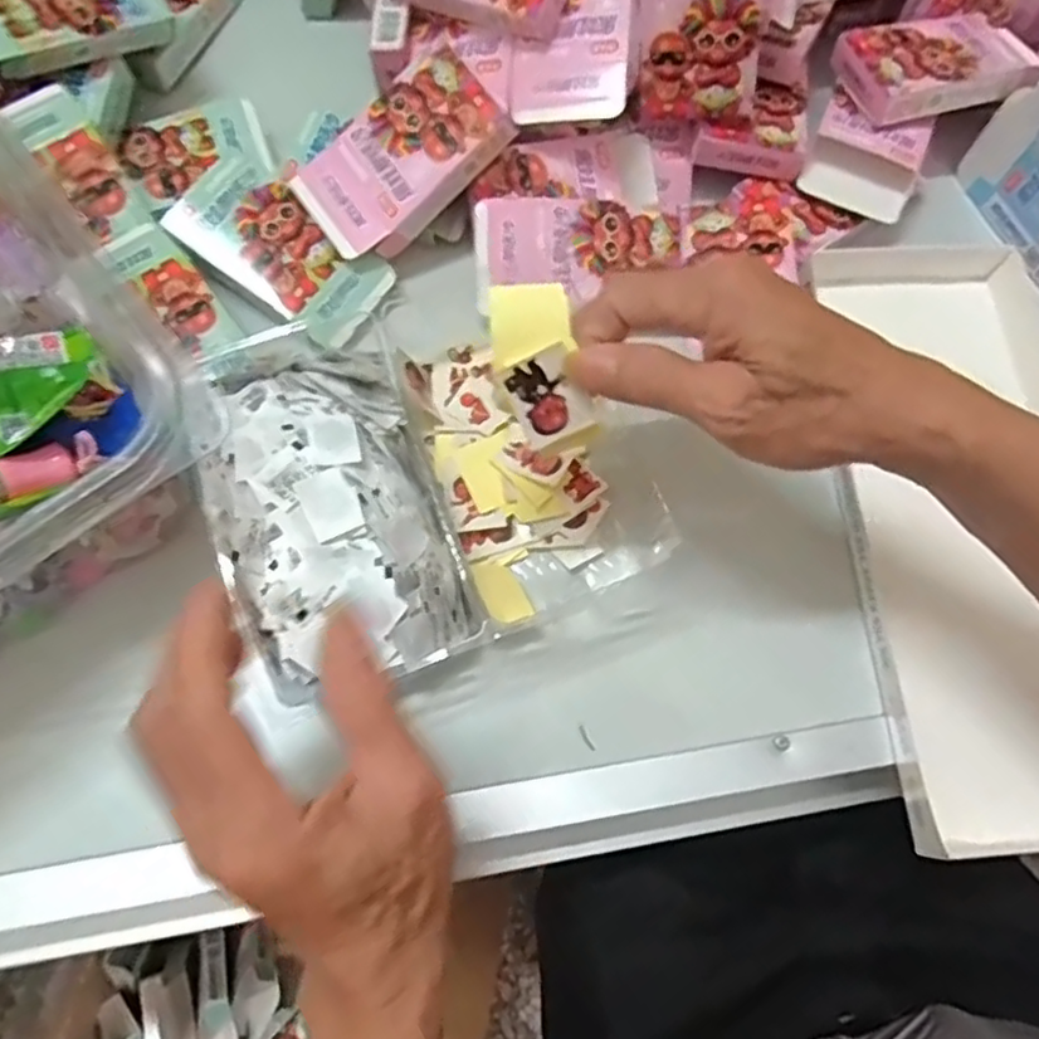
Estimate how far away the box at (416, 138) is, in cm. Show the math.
Edges: (325, 233), (483, 85)
Physical span ≈ 12.2 cm
Apparent span = √((483 - 325)² + (233 - 85)²) = 216 px
Focal length ≈ 790 px
Distance from the camera = focal length × physical span / apparent span = 790 × 12.2 / 216 = 44.6 cm
